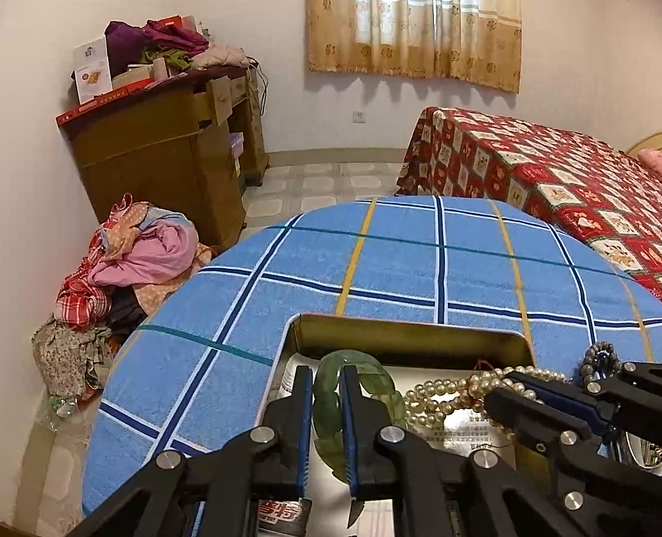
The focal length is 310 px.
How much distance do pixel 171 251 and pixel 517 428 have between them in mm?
1036

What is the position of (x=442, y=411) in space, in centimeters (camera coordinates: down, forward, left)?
(7.2, 13.7, -5.8)

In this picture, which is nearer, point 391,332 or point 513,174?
point 391,332

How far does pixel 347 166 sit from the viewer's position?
2.09 meters

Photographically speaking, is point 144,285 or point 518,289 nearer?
point 518,289

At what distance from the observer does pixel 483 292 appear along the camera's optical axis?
24.4 centimetres

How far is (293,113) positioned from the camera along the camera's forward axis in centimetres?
191.6

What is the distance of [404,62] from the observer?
1.61 meters

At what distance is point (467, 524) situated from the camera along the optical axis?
4.9 cm

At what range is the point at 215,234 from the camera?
1152mm

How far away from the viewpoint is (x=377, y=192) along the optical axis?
176.9 cm

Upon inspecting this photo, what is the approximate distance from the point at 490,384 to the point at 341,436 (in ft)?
0.25

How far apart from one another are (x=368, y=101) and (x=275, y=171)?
0.82 metres

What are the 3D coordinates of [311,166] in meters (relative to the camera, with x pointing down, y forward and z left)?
(-0.744, 2.126, 0.134)

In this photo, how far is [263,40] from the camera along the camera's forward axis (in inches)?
60.93

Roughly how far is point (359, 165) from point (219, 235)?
1316 mm

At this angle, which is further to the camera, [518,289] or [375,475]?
[518,289]

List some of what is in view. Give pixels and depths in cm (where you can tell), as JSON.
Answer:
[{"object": "open tin", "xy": [412, 339], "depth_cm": 18.1}, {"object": "green bangle", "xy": [372, 391]}, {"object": "pearl necklace", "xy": [439, 398]}, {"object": "blue checked tablecloth", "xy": [419, 272], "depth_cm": 26.4}]
